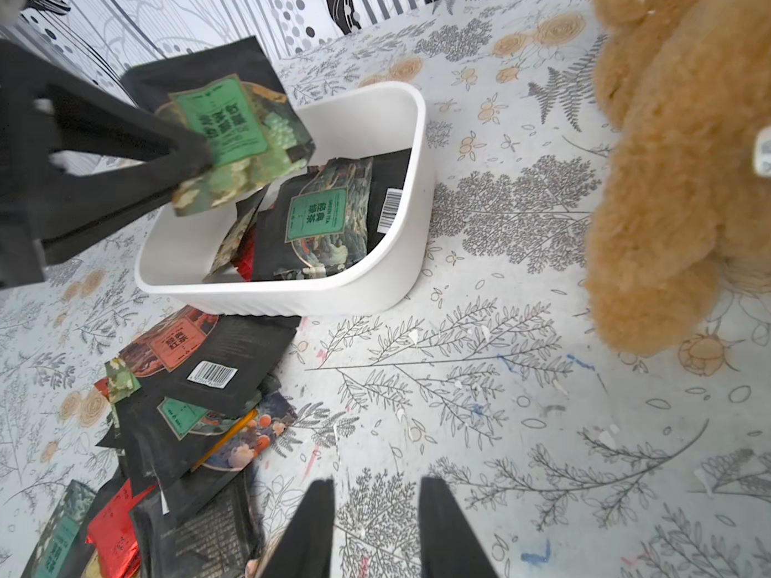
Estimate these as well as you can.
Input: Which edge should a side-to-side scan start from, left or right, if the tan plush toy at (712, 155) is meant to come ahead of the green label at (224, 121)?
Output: right
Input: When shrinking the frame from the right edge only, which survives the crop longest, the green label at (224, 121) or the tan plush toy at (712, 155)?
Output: the green label
